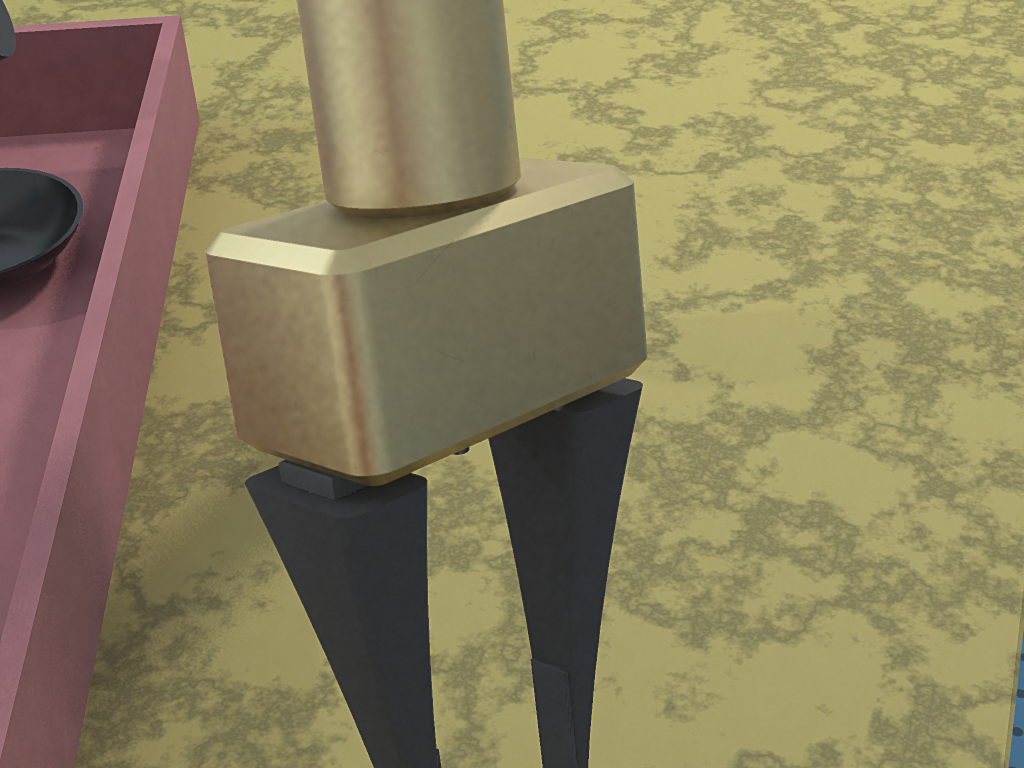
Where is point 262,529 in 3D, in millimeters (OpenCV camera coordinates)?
(-114, 67, 704)

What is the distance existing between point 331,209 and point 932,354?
0.489 m

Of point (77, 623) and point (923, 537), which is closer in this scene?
point (77, 623)

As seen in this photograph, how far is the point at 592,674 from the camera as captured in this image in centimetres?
44.1

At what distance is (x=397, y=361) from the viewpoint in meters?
0.343

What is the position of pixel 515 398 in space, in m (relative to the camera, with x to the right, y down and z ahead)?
(0.001, 0.004, 0.371)

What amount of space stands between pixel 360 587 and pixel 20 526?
394mm

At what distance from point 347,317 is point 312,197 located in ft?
2.027

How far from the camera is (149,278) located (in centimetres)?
81.6

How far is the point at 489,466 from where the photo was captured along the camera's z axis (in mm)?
733

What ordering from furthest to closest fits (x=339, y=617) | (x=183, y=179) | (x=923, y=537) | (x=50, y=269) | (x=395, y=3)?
1. (x=183, y=179)
2. (x=50, y=269)
3. (x=923, y=537)
4. (x=339, y=617)
5. (x=395, y=3)

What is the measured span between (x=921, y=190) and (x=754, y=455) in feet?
0.890

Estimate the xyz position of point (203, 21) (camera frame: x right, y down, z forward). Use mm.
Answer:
(-230, -271, 1148)

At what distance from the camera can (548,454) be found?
41.4 centimetres

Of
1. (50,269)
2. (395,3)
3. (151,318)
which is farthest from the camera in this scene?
(50,269)

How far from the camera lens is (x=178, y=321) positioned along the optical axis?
83.8 cm

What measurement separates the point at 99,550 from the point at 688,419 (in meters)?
0.285

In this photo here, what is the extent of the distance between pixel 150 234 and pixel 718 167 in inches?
13.71

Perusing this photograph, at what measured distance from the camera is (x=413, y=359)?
13.63 inches

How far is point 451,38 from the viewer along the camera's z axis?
346mm

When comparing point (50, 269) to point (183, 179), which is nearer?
point (50, 269)

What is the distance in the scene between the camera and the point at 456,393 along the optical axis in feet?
1.172
